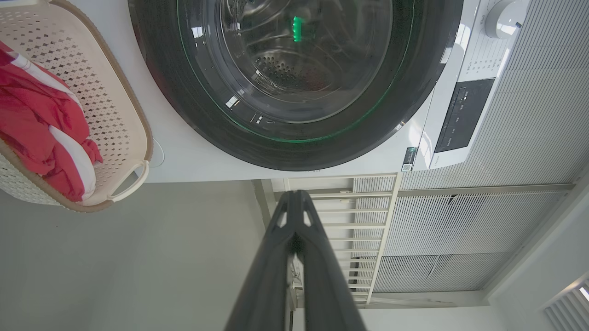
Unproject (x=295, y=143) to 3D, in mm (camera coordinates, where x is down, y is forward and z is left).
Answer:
(-35, 423, -1)

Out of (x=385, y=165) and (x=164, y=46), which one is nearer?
(x=164, y=46)

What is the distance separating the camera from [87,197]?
339 millimetres

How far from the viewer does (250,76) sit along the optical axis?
411 mm

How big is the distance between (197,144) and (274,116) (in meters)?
0.17

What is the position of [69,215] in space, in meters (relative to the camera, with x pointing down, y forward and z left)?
(0.100, 0.405, 0.427)

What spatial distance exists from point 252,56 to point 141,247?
0.56 meters

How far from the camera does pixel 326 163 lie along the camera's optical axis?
0.43m

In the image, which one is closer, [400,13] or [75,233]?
[400,13]

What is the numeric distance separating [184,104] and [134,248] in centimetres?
43.7

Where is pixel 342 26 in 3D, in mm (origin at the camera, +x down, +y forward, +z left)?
(-208, 339, -72)

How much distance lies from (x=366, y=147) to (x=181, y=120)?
34.8cm

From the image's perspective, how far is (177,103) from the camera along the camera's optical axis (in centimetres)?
36.4

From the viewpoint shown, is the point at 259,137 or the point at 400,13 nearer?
the point at 400,13

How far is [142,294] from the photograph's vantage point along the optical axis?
1.895 feet

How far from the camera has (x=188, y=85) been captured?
1.192ft

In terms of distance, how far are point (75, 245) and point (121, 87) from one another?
317 millimetres

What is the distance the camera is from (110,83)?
379 millimetres

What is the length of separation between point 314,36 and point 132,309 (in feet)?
2.43

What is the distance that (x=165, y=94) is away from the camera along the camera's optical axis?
0.36 m

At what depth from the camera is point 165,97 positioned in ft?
1.19
